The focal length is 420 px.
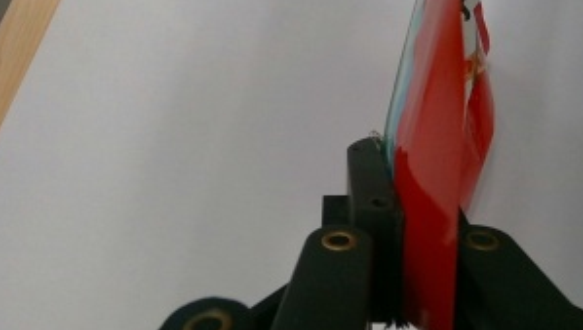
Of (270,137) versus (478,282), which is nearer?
(478,282)

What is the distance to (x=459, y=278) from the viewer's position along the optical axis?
7.0 cm

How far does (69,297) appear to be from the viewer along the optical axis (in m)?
0.328

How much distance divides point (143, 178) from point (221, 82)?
9.2 centimetres

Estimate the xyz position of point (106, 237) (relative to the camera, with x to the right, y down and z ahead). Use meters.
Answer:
(-0.134, 0.052, 0.329)

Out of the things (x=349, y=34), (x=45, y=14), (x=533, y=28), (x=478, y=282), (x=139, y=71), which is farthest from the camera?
(x=45, y=14)

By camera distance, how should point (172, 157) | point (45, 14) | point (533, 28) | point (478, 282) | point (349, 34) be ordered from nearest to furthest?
point (478, 282) → point (533, 28) → point (349, 34) → point (172, 157) → point (45, 14)

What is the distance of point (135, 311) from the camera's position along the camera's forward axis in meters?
0.308

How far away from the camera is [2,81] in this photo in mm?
428

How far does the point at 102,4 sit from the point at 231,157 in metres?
0.196

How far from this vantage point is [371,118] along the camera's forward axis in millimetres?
280

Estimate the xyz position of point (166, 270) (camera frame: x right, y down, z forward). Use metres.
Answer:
(-0.085, 0.072, 0.307)

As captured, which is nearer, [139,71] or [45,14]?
[139,71]

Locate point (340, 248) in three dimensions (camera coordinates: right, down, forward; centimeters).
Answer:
(0.9, 1.5, 7.4)

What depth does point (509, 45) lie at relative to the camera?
25.8 centimetres

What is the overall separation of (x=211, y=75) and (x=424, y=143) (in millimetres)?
274

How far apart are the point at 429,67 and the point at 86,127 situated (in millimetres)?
337

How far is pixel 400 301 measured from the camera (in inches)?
3.10

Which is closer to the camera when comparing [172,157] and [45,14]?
[172,157]

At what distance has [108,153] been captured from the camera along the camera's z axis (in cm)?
34.5

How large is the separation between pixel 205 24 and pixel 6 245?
0.759 feet

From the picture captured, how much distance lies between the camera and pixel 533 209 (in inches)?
9.28
